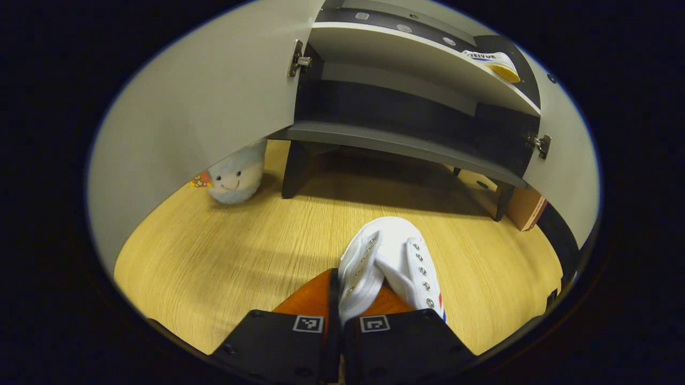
<question>What's the camera's distance to the surface at [391, 183]?</question>
<answer>Roughly 369 mm</answer>
<question>Depth estimate for the surface at [458, 165], please.</question>
<answer>Roughly 222 mm</answer>
<question>Tell me how far into the scene the surface at [363, 170] sits, measured from the camera.</question>
<answer>Roughly 400 mm</answer>
<question>From this vantage point, how far off is the surface at [449, 195]?</question>
<answer>Roughly 358 mm</answer>
<question>Tell me whether the surface at [259, 99] is closer to the camera than the surface at [457, 213]. Write 1 for yes and 0 for no.</question>
<answer>1</answer>
